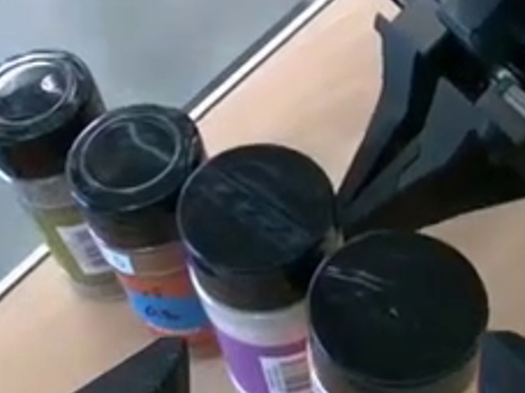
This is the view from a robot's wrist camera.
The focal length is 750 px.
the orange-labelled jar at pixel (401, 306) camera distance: 18.2 centimetres
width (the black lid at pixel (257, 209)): 4.1 centimetres
